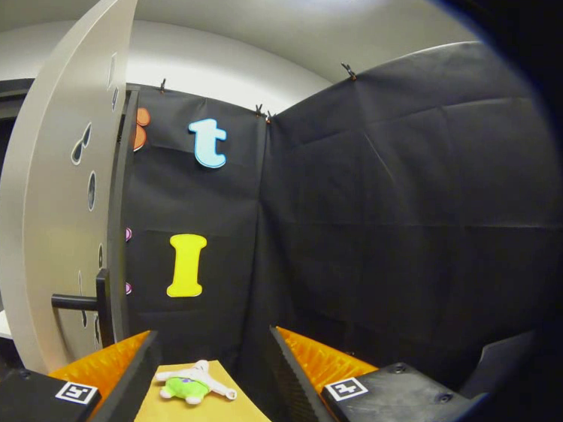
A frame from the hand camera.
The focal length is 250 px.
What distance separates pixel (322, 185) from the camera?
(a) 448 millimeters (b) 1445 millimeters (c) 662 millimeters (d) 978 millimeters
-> d
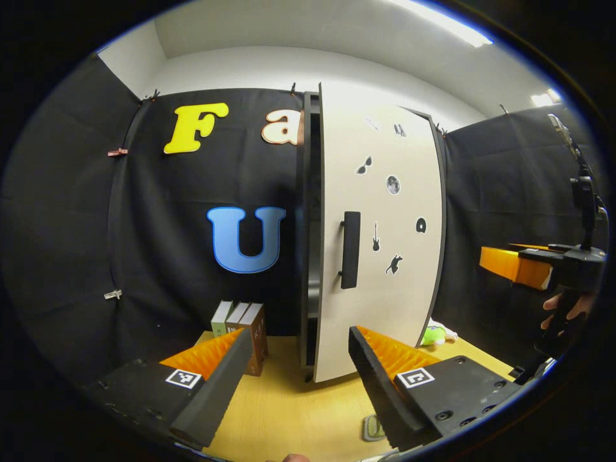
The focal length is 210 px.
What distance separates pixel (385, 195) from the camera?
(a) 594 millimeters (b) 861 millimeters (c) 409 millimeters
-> c
